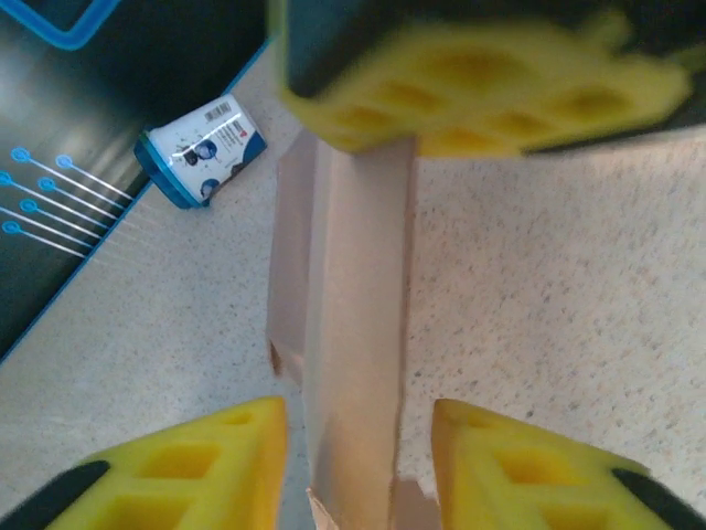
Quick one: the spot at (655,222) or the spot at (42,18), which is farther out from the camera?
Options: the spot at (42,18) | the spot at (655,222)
the spot at (42,18)
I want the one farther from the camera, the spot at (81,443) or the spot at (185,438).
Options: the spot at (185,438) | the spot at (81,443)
the spot at (81,443)
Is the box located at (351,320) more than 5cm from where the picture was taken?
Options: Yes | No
Yes
